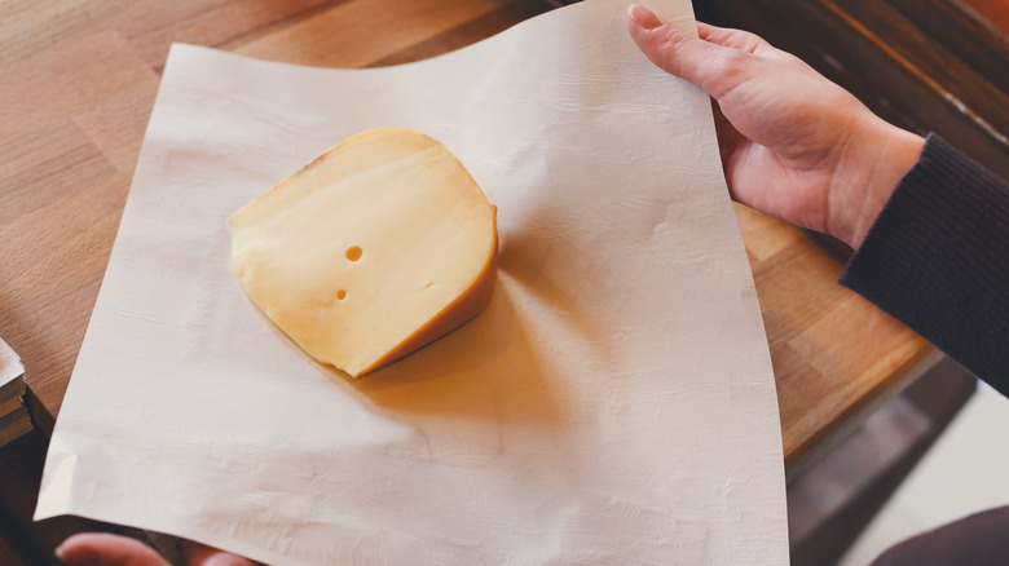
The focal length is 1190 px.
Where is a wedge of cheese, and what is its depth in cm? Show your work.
Location: (370, 250)
Opposite edges: (243, 286), (494, 213)
Apparent size = √((494 - 243)² + (286 - 213)²) = 261 px
True size ≈ 13.0 cm
Depth = focal length × true size / apparent size = 1190 × 13.0 / 261 = 59.3 cm
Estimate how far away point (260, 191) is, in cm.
62.5
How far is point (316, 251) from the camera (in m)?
0.597
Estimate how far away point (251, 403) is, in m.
0.551
